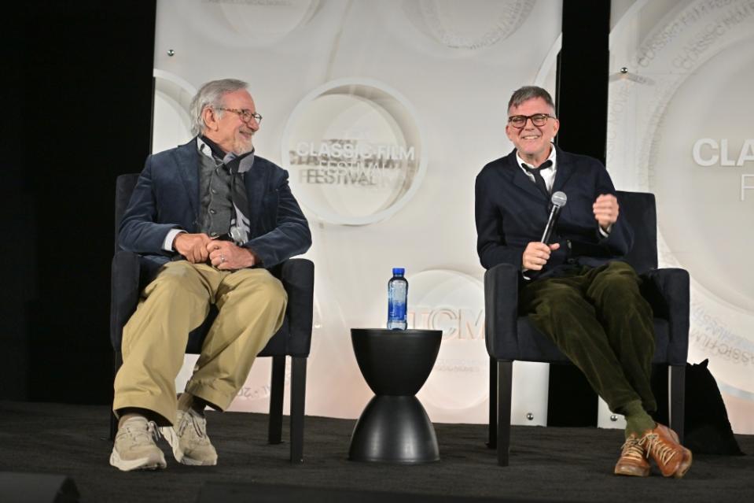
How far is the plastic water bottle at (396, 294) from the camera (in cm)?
669.1
